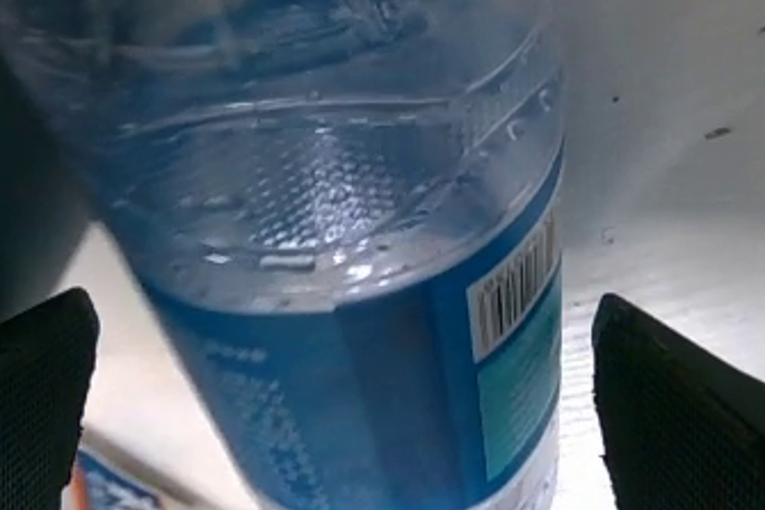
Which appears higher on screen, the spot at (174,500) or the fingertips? the fingertips
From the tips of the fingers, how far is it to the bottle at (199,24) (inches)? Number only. 2.8
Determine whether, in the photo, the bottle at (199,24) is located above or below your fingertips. above
